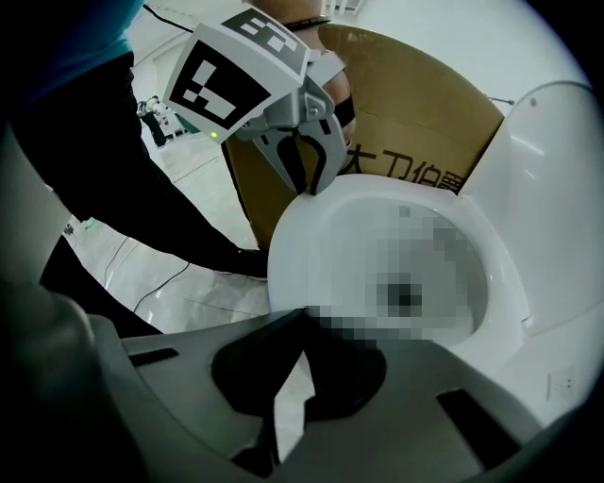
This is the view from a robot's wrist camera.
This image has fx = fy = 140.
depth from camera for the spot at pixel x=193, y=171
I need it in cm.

112.6 cm

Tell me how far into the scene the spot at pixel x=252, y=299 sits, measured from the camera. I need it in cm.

50.2 cm

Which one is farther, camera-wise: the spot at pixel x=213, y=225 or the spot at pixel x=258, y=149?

The spot at pixel x=213, y=225

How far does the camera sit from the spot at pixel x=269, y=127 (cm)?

10.0 cm

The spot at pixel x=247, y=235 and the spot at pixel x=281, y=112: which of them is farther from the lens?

The spot at pixel x=247, y=235

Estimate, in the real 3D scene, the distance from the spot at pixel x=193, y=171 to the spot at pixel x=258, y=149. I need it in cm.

142.7 cm

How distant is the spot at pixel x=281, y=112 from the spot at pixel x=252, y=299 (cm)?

55.8 cm

